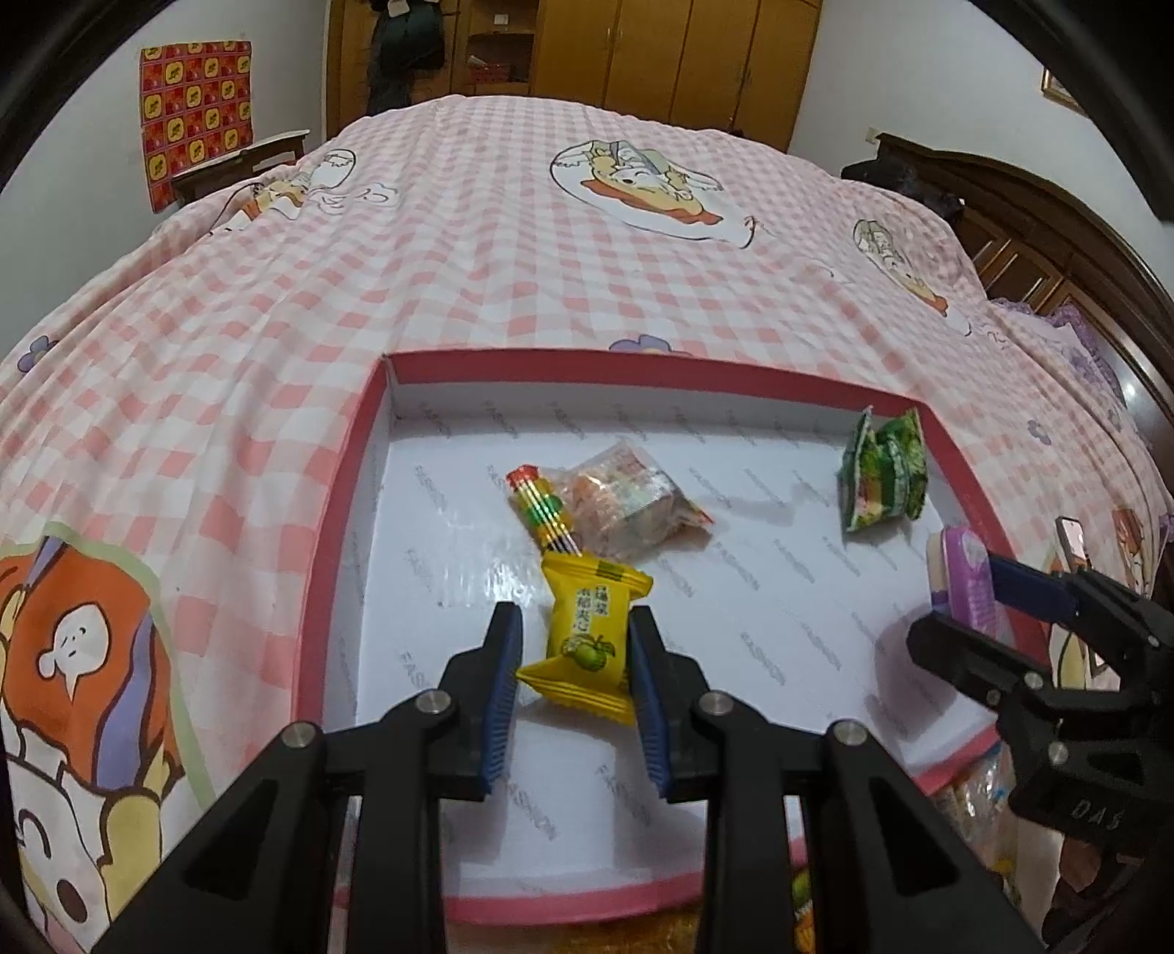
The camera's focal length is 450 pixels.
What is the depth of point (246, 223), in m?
0.357
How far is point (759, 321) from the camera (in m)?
0.288
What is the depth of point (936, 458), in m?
0.185
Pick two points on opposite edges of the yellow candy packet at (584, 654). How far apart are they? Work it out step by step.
Actual size ≈ 3.9 cm
Opposite edges: (573, 707), (606, 561)
Apparent size = √((606 − 573)² + (707 − 561)²) = 150 px
